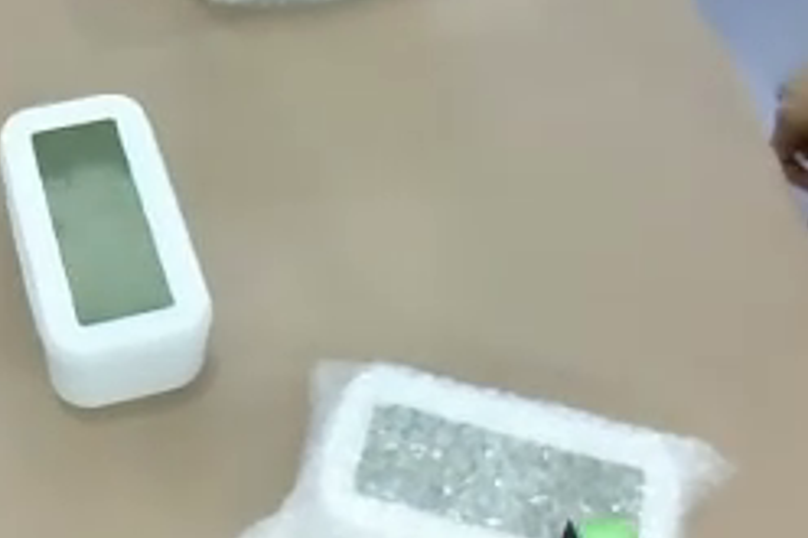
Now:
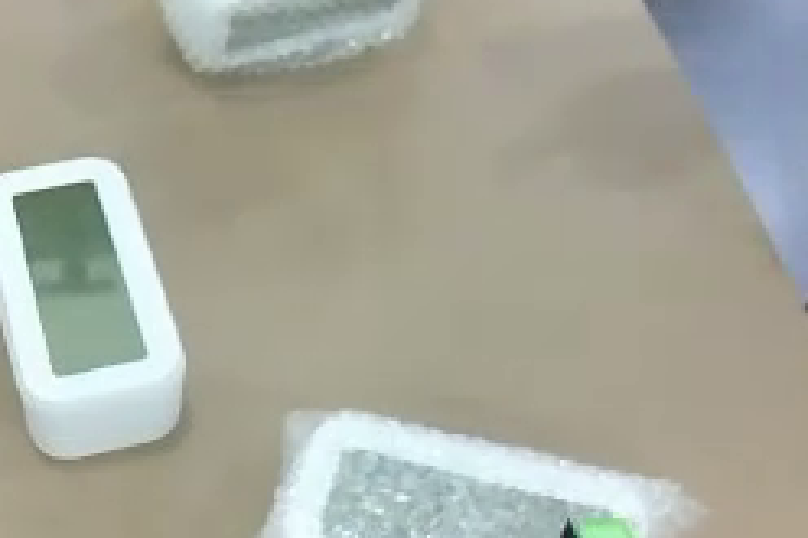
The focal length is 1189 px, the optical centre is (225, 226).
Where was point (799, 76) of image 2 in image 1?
[792, 1]
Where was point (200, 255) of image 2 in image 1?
[220, 194]
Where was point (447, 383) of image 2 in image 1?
[473, 329]
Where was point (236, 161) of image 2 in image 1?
[255, 95]
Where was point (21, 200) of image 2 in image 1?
[39, 139]
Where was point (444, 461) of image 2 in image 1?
[478, 417]
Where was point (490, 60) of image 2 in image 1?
out of view
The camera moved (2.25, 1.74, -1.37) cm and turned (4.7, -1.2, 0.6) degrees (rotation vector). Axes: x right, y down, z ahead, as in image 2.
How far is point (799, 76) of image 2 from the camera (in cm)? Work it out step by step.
Match in image 1: (792, 1)
Lens distortion: too large to triangulate
Depth ≈ 209.5 cm
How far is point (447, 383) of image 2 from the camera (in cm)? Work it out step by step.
Match in image 1: (473, 329)
Lens distortion: small
Without the rotation = (473, 329) rotated by (-4.7, 1.2, -0.6) degrees = (503, 426)
Disparity in x = 503 - 447 = 56 px
Pixels from centre = 503 - 225 = 278 px
Depth = (focal length * move right - pixels from centre * move ahead) / disparity = (1189 * 2.25 - 278 * (-1.37)) / 56 = (2675.25 - (-380.86)) / 56 = 3056.11 / 56 = 54.6 cm
